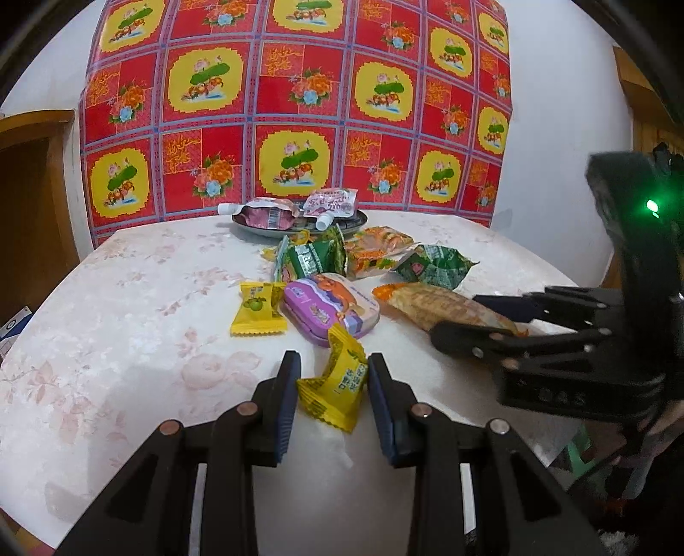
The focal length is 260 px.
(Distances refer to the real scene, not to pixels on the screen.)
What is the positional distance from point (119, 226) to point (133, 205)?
0.045 metres

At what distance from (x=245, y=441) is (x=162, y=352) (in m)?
0.093

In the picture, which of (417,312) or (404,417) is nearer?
(404,417)

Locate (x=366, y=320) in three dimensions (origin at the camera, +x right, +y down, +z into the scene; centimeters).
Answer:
(2.0, 1.7, 14.7)

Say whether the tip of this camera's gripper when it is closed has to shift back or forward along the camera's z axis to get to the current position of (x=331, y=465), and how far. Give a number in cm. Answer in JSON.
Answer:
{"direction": "back", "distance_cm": 4.4}

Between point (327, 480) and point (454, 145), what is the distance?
570mm

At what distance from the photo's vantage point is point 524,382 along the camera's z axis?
0.075 m

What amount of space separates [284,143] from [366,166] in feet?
0.481

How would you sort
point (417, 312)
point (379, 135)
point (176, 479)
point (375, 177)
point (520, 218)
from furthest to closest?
point (520, 218)
point (375, 177)
point (379, 135)
point (417, 312)
point (176, 479)

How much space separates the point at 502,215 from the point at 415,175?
1.110ft

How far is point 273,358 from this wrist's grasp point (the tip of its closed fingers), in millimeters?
31

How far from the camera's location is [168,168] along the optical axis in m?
0.308

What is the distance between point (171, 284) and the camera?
7.46 inches

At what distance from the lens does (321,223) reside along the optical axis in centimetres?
30.7

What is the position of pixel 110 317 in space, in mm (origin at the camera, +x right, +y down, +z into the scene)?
(-164, 20, 141)

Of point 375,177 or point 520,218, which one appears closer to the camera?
point 375,177

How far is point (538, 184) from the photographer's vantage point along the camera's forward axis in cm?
56.5

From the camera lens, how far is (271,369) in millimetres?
128

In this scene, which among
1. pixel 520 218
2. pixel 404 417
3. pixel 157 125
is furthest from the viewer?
pixel 520 218

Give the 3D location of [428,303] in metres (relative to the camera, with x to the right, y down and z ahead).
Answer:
(0.061, 0.007, 0.157)

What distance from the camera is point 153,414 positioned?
0.300 ft

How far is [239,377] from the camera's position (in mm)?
121

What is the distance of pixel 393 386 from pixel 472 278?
200mm

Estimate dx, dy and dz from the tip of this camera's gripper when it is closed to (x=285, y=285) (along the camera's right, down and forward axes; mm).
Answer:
(-31, -39, 45)

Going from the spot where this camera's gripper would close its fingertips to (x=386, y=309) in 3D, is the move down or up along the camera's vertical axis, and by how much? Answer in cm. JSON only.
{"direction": "up", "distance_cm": 2.2}

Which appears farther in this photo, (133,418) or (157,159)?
(157,159)

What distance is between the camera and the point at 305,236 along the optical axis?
236mm
